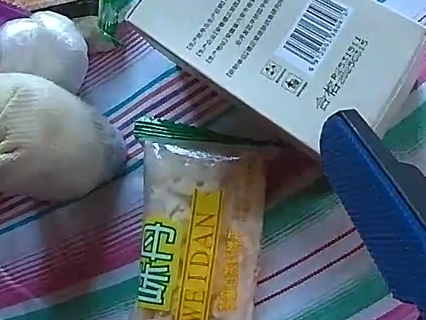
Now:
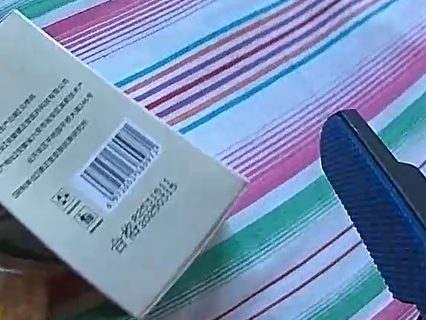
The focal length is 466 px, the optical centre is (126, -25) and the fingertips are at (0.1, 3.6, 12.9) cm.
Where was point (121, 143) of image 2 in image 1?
[315, 12]
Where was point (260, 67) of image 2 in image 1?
out of view
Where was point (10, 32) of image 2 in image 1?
out of view
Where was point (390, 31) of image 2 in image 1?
out of view
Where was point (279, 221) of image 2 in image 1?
out of view
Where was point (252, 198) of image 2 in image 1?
out of view
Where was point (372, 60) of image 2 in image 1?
out of view
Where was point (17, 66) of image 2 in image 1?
out of view
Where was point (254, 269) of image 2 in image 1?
out of view
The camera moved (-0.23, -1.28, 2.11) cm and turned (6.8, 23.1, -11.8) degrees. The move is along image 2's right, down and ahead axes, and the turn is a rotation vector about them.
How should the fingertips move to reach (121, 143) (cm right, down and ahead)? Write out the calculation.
In image 1: (315, 12)
Lens distortion: large, but it has little effect on this depth
Corrected for the turn = (315, 12) rotated by (-6.8, -23.1, 11.8) degrees = (104, 82)
Disparity in y = 82 - 143 = -61 px
Pixels from centre = 82 - (-25) = 107 px
Depth = (focal length * move down - pixels from centre * move ahead) / disparity = (466 * (-1.28) - 107 * 2.11) / (-61) = (-596.48 - 225.77) / (-61) = -822.25 / (-61) = 13.5 cm
Right of the camera ≈ -0.1 cm
Down from the camera ≈ 5.1 cm
From the fingertips = (right, down, depth) - fingertips = (-0.1, 5.1, 13.5) - (0.1, 3.6, 12.9) = (-0.2, 1.5, 0.6) cm
Between the fingers? maybe
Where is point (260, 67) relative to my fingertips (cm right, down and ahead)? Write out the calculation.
In image 1: out of view, so can't triangulate
Estimated depth ≈ 19.3 cm
Right of the camera ≈ 5.8 cm
Down from the camera ≈ 4.0 cm
From the fingertips = (right, down, depth) - fingertips = (5.8, 4.0, 19.3) - (0.1, 3.6, 12.9) = (5.7, 0.4, 6.4) cm
Between the fingers? no
